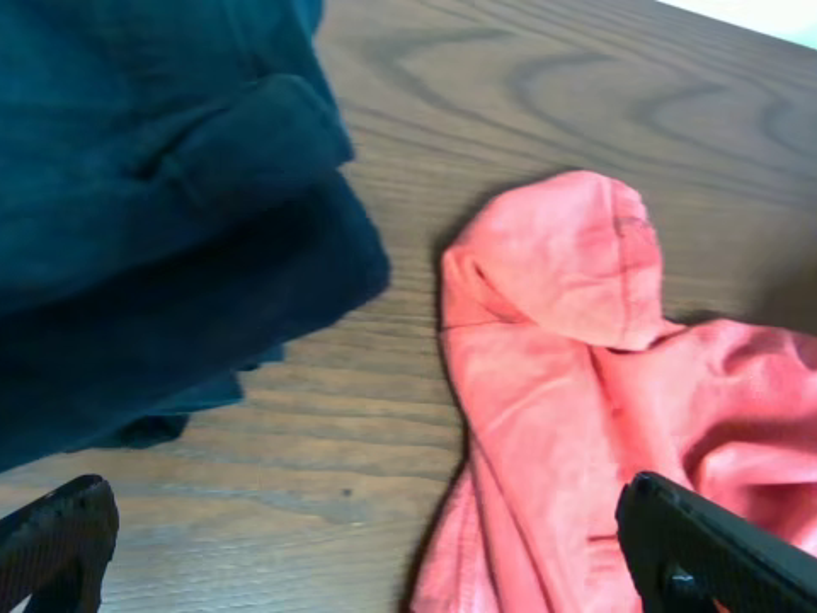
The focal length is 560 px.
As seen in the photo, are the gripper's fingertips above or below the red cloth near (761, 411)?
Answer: The gripper's fingertips appear below the red cloth near (761, 411) in the photo.
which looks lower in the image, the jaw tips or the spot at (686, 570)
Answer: The spot at (686, 570) is lower in the image.
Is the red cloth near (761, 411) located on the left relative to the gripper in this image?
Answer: no
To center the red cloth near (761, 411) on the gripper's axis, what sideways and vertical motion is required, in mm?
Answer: Go 236 mm right and 129 mm down.
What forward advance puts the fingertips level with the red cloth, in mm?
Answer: Roughly 199 mm ahead of the tips.
